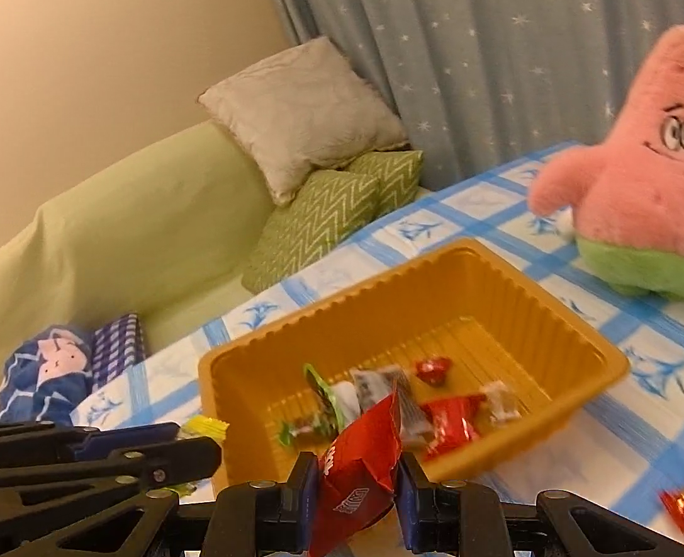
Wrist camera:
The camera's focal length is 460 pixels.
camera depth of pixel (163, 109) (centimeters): 137
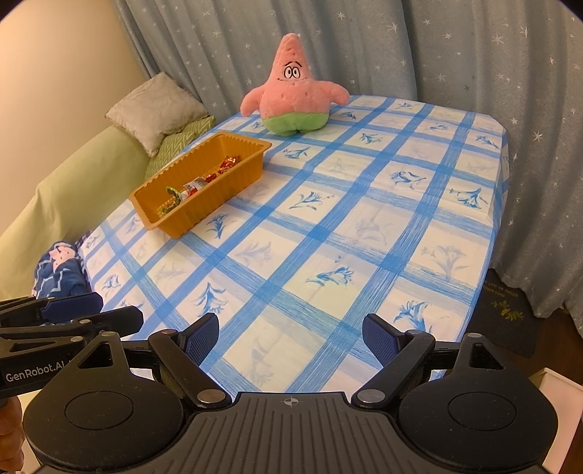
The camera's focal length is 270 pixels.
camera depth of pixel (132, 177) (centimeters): 129
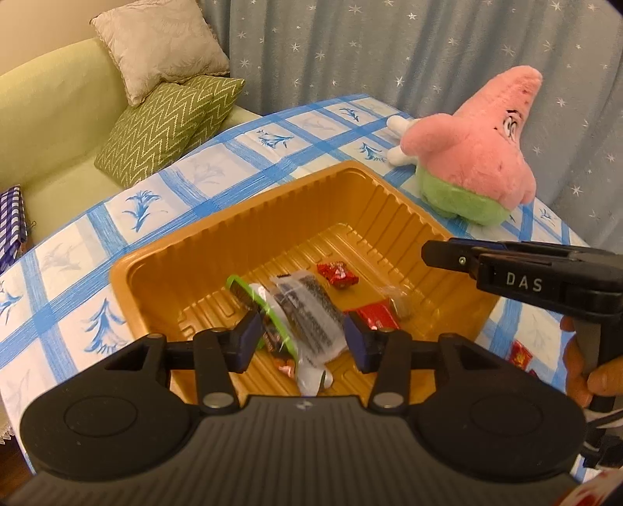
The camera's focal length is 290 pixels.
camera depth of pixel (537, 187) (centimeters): 48
